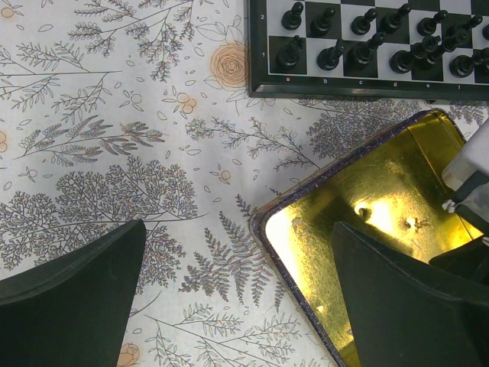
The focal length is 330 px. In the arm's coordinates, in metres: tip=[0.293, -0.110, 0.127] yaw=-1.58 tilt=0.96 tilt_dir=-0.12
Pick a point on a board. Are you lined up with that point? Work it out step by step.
Board: pixel (428, 83)
Where the gripper would land if lowered vertically: (218, 221)
Offset right in the picture ≈ 0.181 m
Offset up in the picture ≈ 0.120 m
Picture right, in the arm's axes = (cos(yaw), sin(yaw)) = (cos(-1.58), sin(-1.58)) = (-0.009, -1.000)
Picture up, in the arm's axes = (-sin(yaw), cos(yaw)) = (1.000, -0.009)
Move = offset right · picture right + offset up · picture up = 0.181 · (-0.009, -1.000) + 0.120 · (1.000, -0.009) = (0.118, -0.182) m
Goal = tip + move = (0.293, -0.110) + (0.118, -0.182) = (0.411, -0.292) m
Distance to move = √(0.118² + (-0.182)²) = 0.217 m
Lined up (within 0.02 m)? 0.217 ≥ 0.02, so no
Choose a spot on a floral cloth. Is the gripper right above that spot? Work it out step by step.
Floral cloth: pixel (95, 126)
Where the gripper would land if lowered vertically: (218, 221)
Offset right in the picture ≈ -0.098 m
Offset up in the picture ≈ 0.074 m
Picture right, in the arm's axes = (cos(yaw), sin(yaw)) = (cos(-1.58), sin(-1.58)) = (-0.009, -1.000)
Picture up, in the arm's axes = (-sin(yaw), cos(yaw)) = (1.000, -0.009)
Move = offset right · picture right + offset up · picture up = -0.098 · (-0.009, -1.000) + 0.074 · (1.000, -0.009) = (0.075, 0.097) m
Goal = tip + move = (0.293, -0.110) + (0.075, 0.097) = (0.368, -0.013) m
Distance to move = √(0.075² + 0.097²) = 0.123 m
Lined up (within 0.02 m)? 0.123 ≥ 0.02, so no
